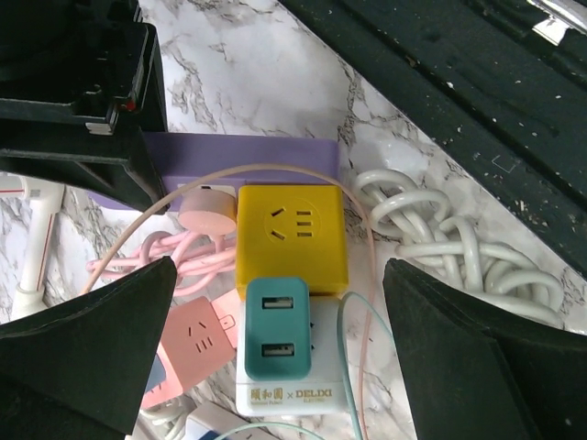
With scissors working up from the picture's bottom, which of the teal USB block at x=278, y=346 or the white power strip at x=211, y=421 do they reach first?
the white power strip
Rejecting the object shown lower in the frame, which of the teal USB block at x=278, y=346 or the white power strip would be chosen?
the teal USB block
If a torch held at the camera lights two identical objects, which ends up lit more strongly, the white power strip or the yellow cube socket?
the yellow cube socket
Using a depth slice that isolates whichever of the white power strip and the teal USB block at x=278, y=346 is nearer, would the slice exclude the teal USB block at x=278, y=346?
no
